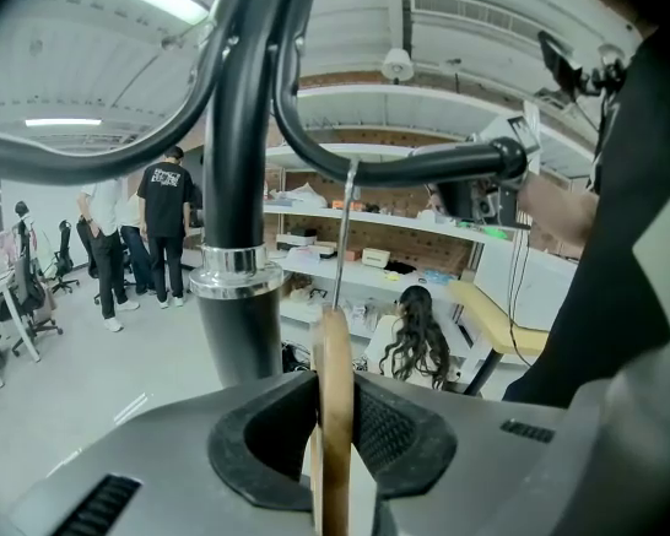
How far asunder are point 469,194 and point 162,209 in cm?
208.6

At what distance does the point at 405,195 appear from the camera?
1630 mm

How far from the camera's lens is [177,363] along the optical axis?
0.976 meters

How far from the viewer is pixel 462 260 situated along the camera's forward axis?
1.635 metres

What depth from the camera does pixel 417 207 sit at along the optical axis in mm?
1629

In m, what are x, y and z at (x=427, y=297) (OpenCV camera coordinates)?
(0.467, 0.143, 0.873)

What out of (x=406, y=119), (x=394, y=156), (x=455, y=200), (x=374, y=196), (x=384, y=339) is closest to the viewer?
(x=455, y=200)

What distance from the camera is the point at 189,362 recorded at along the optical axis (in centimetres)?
102.0

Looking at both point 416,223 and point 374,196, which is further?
point 374,196

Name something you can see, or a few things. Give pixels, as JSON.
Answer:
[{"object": "hanger", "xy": [334, 377]}]

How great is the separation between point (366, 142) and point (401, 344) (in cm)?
172.3

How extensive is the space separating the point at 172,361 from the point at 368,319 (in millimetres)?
1601

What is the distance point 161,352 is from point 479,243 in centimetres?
287.4

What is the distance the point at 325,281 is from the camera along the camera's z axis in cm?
195.4

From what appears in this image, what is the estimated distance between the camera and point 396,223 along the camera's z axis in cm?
114.7

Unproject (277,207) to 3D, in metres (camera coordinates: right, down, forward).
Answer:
(-0.414, -0.447, 1.295)

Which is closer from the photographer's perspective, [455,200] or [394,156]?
[455,200]

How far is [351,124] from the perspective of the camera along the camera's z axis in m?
1.511
